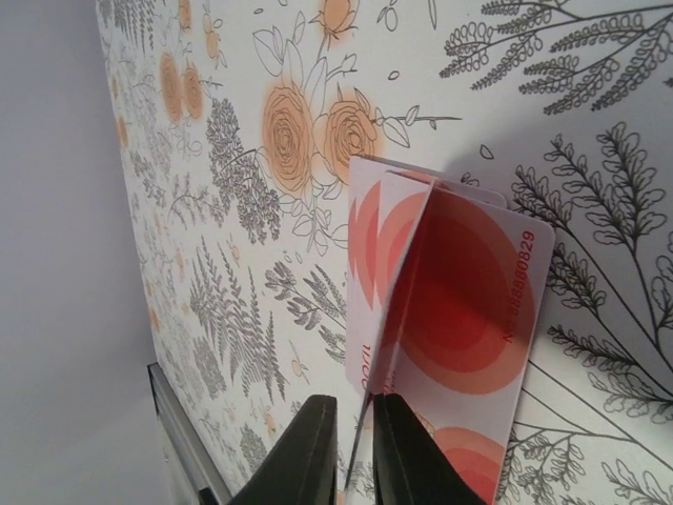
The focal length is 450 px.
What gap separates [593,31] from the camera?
76mm

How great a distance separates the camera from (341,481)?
0.646 feet

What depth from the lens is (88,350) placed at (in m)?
0.55

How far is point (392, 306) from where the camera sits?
0.431 ft

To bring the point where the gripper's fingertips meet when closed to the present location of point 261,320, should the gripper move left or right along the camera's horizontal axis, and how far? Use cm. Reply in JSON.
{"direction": "left", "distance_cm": 4.4}

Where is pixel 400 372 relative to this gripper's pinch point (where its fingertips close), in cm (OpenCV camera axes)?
(1.5, 0.3, 4.4)

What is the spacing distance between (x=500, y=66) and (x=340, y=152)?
63 mm

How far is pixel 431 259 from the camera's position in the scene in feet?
0.39

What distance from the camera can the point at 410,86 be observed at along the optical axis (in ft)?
0.38

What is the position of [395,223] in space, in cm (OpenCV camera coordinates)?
(1.7, -0.8, 12.6)

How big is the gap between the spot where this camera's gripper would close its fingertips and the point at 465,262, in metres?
0.04

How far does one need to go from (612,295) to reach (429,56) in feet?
0.22

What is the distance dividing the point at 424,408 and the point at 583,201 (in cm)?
7.8

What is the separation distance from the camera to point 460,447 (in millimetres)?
124

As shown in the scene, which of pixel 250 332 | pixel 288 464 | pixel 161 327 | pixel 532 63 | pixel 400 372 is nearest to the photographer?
pixel 288 464

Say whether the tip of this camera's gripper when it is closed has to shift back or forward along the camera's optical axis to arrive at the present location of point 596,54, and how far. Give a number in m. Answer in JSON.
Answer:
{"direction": "back", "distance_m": 0.018}

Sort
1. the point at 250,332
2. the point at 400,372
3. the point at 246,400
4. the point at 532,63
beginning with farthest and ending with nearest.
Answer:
the point at 246,400, the point at 250,332, the point at 400,372, the point at 532,63

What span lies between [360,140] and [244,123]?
0.277 ft

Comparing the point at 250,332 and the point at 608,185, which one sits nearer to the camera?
the point at 608,185

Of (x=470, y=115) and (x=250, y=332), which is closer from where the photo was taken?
(x=470, y=115)

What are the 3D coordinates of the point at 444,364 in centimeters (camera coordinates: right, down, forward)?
(3.0, 3.1, 12.2)

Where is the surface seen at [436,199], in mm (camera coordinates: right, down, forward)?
(25, -13, 112)

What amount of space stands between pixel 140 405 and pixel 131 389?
30 millimetres

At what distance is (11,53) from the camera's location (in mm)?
419

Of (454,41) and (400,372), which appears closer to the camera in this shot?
(454,41)

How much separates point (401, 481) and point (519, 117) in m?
0.07

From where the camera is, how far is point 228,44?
0.20 m
